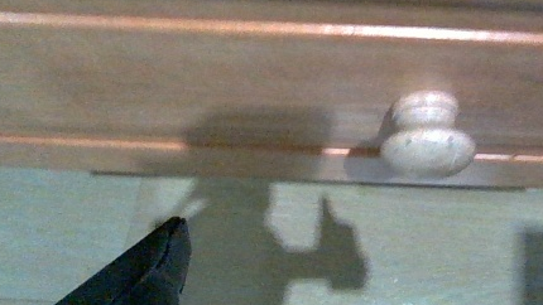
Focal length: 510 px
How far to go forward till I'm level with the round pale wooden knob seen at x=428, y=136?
That'd be 0.025 metres.

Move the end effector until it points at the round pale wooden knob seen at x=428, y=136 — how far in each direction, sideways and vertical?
Just 0.011 metres right and 0.010 metres up.

